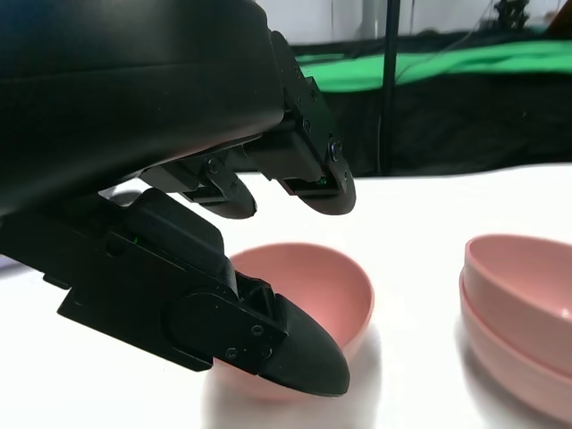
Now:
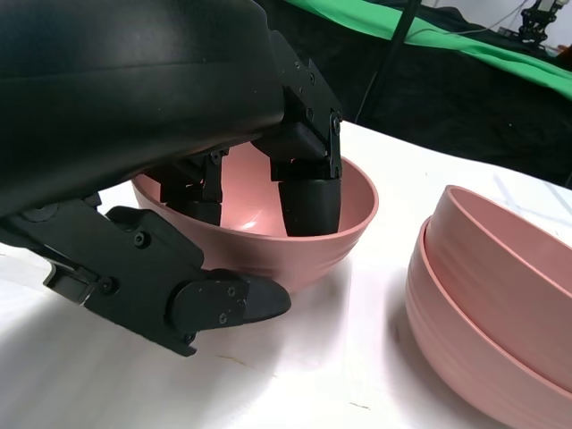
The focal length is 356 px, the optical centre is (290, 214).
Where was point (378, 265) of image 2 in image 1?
[438, 309]
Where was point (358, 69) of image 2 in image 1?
[363, 119]
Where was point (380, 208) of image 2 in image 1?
[424, 254]
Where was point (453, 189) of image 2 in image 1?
[472, 244]
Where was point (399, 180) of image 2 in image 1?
[433, 218]
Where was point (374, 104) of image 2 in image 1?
[388, 143]
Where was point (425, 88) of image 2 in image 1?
[430, 113]
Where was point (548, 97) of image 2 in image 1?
[549, 79]
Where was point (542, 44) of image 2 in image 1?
[525, 25]
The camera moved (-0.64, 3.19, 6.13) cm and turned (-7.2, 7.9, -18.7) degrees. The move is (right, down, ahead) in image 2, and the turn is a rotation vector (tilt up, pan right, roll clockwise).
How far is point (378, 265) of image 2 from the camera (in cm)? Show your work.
Match in image 1: (438, 309)
Lens distortion: small
Without the rotation = (438, 309) rotated by (7.2, -7.9, 18.7) degrees = (352, 292)
Parallax in y = 292 - 265 = 27 px
Pixels from centre = 292 - 214 = 78 px
Depth = (focal length * move down - pixels from centre * move ahead) / parallax = (356 * 3.19 - 78 * 6.13) / 27 = (1135.64 - 478.14) / 27 = 657.5 / 27 = 24.4 cm
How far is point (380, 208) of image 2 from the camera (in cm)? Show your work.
Match in image 1: (424, 254)
Lens distortion: small
Without the rotation = (424, 254) rotated by (7.2, -7.9, 18.7) degrees = (358, 240)
Parallax in y = 240 - 208 = 32 px
Pixels from centre = 240 - 214 = 26 px
Depth = (focal length * move down - pixels from centre * move ahead) / parallax = (356 * 3.19 - 26 * 6.13) / 32 = (1135.64 - 159.38) / 32 = 976.26 / 32 = 30.5 cm
